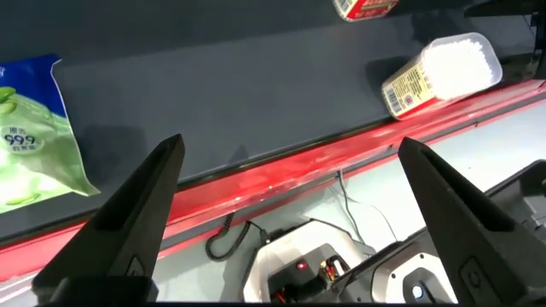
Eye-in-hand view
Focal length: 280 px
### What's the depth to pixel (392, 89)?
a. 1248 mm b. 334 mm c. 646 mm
b

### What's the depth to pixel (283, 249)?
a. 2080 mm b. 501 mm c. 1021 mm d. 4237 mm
c

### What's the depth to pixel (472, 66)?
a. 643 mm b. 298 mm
b

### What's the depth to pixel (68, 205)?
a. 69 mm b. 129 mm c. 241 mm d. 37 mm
c

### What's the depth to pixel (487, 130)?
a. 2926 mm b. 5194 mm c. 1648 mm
c

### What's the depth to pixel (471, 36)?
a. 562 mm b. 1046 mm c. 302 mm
c

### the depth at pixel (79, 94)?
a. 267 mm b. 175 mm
a

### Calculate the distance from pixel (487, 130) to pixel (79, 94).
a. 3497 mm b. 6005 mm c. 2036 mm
c

